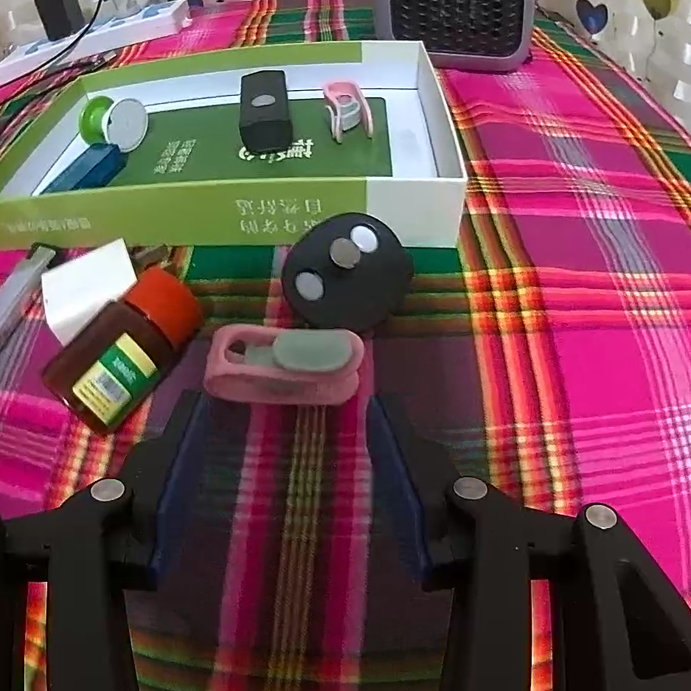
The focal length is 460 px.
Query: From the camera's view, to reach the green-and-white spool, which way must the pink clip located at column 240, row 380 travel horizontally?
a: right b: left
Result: b
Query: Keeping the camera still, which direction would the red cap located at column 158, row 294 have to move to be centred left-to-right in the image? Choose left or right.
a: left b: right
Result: b
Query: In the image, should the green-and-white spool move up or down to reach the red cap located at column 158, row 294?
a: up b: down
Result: b
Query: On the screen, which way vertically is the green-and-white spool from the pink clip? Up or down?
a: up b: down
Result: a
